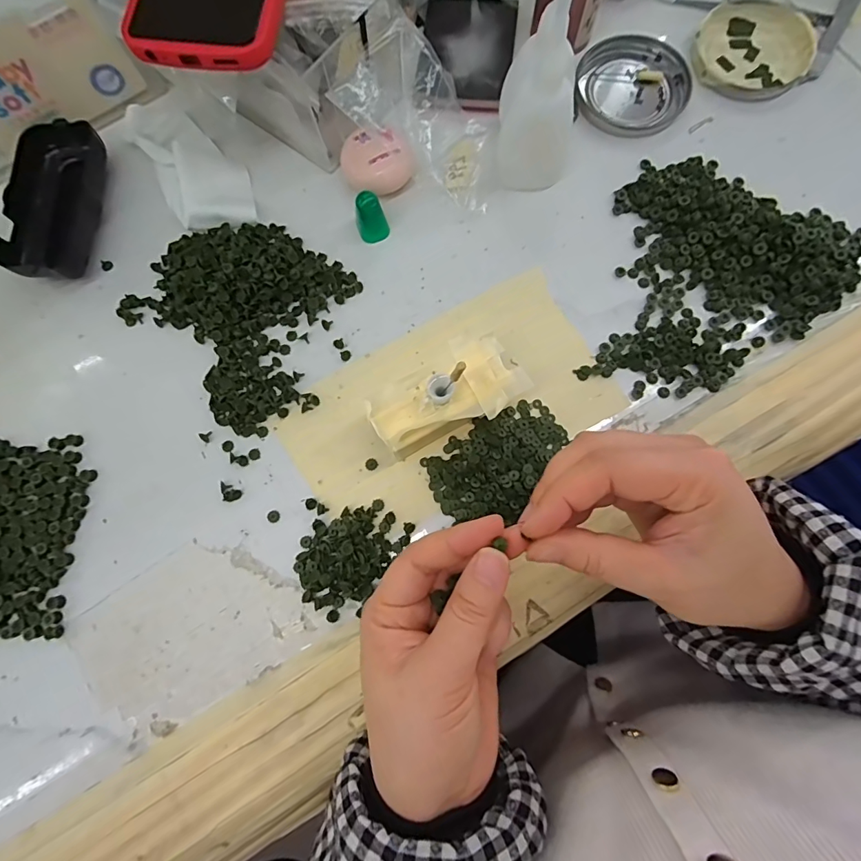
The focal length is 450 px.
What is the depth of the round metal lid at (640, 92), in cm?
32.4
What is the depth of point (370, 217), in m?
0.286
